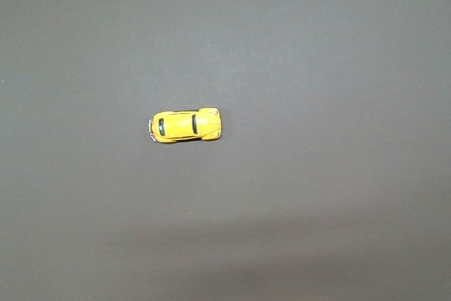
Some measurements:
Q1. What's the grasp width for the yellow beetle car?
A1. From the image, the width of the yellow beetle car is estimated at 42 mm.

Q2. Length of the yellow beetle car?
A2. Based on the photo, the length of the yellow beetle car is estimated at 110 mm.

